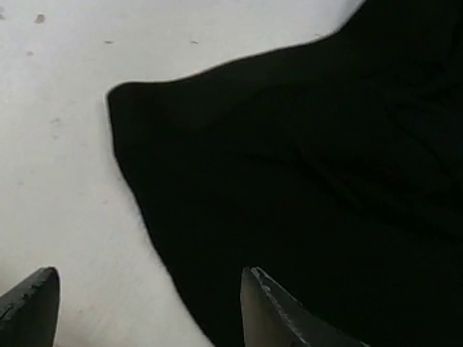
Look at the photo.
Which side of the jaws is the cloth seen at (389, 164) on in the picture, left or right?
Answer:
right
Would the gripper's fingertips pass the cloth seen at (389, 164) on a forward move of 10 inches? Return a boolean.
Answer:
true
